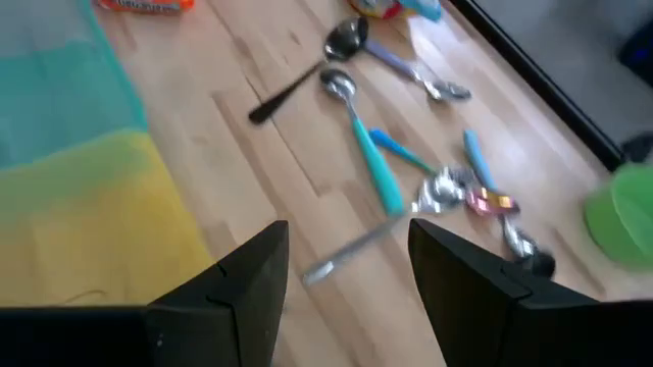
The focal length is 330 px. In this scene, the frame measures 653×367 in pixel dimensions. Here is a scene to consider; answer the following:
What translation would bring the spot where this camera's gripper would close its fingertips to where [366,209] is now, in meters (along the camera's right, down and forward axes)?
(0.033, 0.007, 0.228)

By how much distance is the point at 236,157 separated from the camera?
33.3cm

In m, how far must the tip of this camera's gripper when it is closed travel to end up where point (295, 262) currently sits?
0.203

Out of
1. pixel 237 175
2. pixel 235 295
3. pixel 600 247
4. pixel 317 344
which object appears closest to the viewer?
pixel 235 295

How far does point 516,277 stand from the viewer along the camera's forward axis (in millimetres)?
67

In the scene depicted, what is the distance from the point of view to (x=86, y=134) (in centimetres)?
31.1

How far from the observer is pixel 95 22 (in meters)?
0.357

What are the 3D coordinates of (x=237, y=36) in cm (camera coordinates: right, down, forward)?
(-10.5, -18.0, 40.1)

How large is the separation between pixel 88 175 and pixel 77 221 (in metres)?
0.044

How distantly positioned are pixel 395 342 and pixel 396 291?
0.044 m

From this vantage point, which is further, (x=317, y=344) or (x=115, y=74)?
(x=115, y=74)

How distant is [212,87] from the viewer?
0.362 metres

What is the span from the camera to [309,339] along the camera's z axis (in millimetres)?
278

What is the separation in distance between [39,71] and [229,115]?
190mm

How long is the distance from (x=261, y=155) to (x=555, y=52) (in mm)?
1985

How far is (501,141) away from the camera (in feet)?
1.344

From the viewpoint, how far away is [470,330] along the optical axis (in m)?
0.072

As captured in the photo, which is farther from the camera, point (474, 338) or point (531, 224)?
point (531, 224)

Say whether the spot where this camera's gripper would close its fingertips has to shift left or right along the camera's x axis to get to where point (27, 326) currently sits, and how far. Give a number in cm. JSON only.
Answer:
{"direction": "left", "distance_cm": 4.2}

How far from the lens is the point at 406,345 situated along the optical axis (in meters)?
0.291

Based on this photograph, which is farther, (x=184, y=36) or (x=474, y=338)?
(x=184, y=36)

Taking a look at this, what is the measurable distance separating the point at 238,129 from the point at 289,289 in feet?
0.554

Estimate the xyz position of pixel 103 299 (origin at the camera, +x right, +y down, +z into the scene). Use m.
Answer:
(-0.169, 0.089, 0.253)

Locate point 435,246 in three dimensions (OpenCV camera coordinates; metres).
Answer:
(0.029, 0.016, 0.086)

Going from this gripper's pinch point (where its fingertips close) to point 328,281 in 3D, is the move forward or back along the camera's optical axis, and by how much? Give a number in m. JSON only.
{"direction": "forward", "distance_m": 0.192}

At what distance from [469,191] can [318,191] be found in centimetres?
16.8

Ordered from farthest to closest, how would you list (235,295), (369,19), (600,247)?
(369,19)
(600,247)
(235,295)
